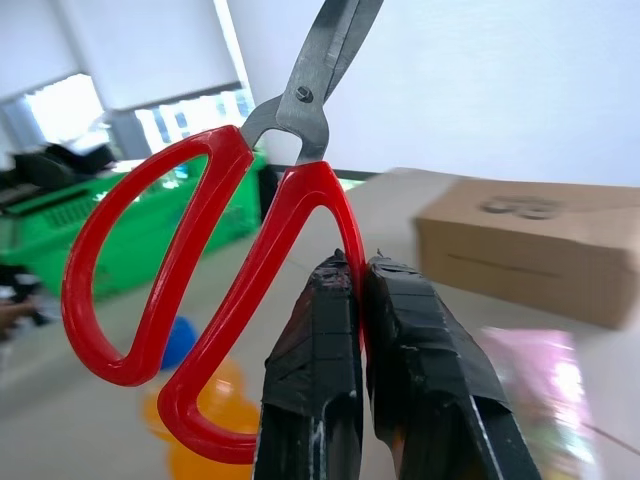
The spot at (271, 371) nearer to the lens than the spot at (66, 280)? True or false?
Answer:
True
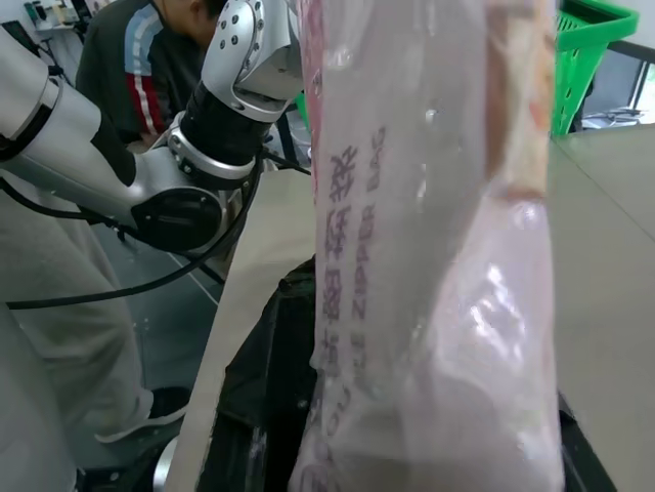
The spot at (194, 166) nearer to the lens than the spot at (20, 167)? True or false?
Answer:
False
